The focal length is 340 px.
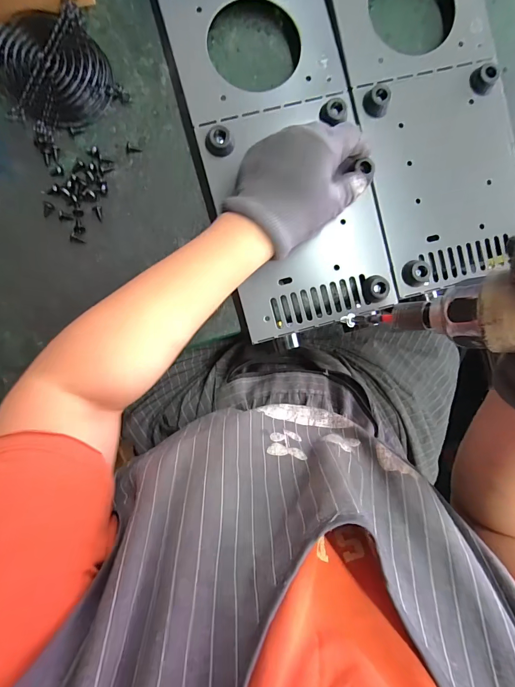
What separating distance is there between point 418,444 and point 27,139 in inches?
22.45

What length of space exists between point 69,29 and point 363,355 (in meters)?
0.493

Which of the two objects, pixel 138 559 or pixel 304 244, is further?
pixel 304 244

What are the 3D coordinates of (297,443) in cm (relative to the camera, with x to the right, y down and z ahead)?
(3.3, 8.3, 28.2)

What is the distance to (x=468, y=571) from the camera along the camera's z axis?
200mm

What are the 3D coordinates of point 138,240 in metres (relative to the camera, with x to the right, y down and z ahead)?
(-0.117, -0.101, 0.331)

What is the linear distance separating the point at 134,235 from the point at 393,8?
345 millimetres

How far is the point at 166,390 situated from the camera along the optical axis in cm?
44.6

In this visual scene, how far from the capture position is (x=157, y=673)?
0.132 m

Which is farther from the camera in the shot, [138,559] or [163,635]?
[138,559]

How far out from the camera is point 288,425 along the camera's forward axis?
302mm

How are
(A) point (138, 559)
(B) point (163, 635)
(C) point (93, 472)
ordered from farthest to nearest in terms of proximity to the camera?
1. (C) point (93, 472)
2. (A) point (138, 559)
3. (B) point (163, 635)

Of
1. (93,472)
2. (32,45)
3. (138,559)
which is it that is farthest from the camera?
(32,45)

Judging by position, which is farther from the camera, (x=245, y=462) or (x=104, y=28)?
(x=104, y=28)

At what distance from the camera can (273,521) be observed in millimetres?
212

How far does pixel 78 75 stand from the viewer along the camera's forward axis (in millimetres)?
313

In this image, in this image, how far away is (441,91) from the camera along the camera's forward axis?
33.2cm

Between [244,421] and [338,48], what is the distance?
0.354 m

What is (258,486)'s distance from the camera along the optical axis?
0.232 m

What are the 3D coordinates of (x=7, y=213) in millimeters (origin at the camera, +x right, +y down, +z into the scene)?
(-236, -123, 319)

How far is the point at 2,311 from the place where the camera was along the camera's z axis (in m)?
0.322

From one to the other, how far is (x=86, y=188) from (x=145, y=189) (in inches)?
2.12

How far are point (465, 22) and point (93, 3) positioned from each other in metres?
0.356
